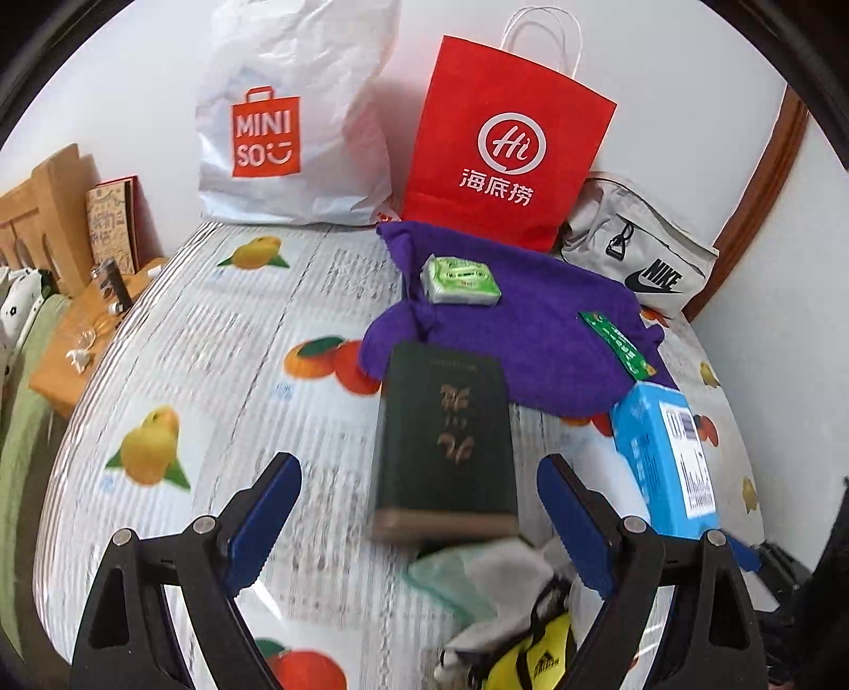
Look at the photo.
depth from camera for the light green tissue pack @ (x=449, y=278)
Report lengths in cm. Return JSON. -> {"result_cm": 32.3}
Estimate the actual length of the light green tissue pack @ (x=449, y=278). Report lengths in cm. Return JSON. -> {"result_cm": 8.0}
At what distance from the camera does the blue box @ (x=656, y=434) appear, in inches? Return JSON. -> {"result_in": 8.9}
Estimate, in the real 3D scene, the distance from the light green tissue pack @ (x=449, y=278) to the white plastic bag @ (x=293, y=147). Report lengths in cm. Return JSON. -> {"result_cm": 21.7}
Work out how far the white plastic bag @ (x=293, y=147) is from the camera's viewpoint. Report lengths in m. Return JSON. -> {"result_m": 0.255}
